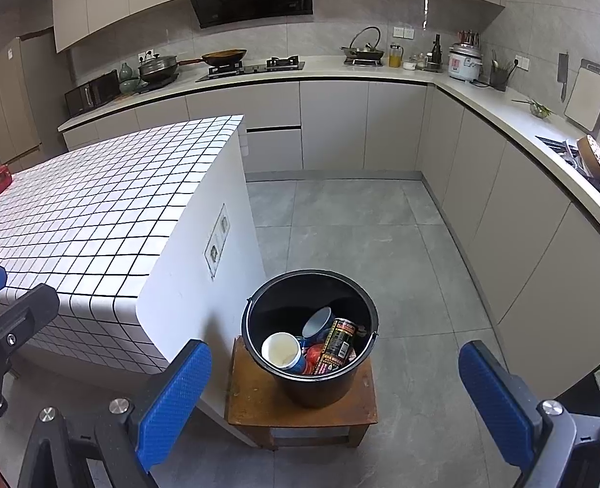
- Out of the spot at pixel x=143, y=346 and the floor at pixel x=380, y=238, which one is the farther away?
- The floor at pixel x=380, y=238.
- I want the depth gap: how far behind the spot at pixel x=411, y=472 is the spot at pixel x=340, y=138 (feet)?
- 3.7 ft.
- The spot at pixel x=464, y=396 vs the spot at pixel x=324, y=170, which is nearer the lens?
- The spot at pixel x=464, y=396.
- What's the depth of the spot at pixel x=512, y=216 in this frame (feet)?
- 3.0 ft.
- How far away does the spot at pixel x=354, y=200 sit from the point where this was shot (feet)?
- 6.2 ft.
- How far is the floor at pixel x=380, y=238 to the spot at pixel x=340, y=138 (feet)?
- 2.4 ft.
